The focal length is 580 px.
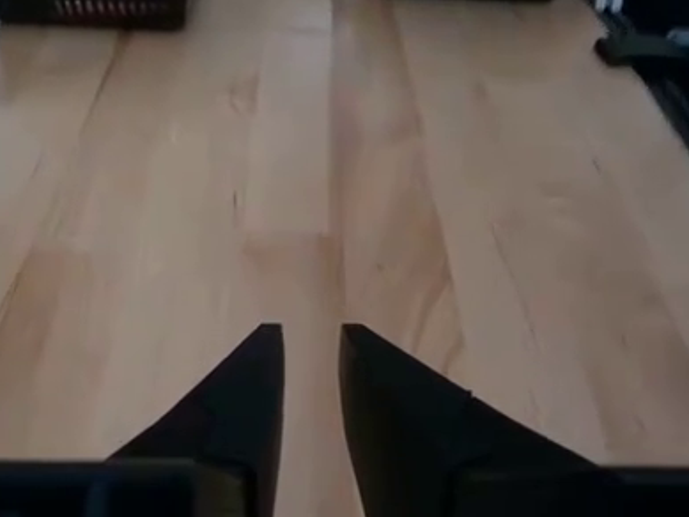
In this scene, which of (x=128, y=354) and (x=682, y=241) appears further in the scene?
(x=682, y=241)

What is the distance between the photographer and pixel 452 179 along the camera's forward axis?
303 mm

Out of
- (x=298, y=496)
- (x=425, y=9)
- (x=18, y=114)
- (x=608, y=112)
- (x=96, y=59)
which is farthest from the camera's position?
(x=425, y=9)

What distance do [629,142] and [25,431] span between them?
1.101 ft

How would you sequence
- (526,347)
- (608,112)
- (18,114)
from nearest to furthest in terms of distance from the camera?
(526,347)
(18,114)
(608,112)

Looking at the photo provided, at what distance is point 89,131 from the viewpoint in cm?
29.3

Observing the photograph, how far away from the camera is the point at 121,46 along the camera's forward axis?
1.145ft

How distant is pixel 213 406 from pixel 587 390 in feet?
0.65

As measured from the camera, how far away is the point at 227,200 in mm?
273

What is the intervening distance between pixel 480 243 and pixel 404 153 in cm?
6.9

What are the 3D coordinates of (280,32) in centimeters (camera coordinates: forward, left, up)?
(38.1, 4.3, 15.1)

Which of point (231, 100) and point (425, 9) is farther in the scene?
point (425, 9)

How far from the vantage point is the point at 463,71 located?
14.69 inches

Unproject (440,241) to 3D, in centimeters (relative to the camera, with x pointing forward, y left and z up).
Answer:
(27.4, -4.3, 0.8)

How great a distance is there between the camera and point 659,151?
13.39 inches

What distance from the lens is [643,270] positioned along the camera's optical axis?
0.915ft

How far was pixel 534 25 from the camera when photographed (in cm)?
42.4

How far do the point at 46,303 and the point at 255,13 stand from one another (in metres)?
0.26

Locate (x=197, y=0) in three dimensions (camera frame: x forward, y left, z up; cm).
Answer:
(39.7, 10.5, 18.4)

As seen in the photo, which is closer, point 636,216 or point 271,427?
point 271,427

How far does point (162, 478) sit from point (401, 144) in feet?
0.97

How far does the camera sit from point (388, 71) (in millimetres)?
364

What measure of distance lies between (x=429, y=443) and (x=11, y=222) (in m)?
0.24
